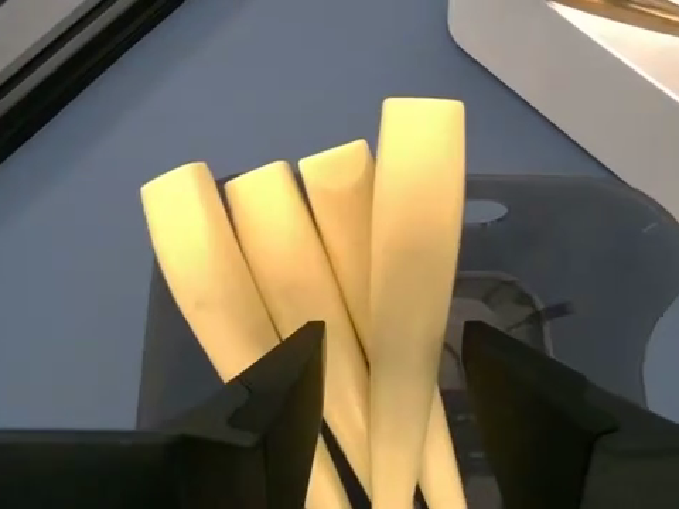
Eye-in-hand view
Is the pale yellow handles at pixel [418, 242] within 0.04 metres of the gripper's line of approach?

yes

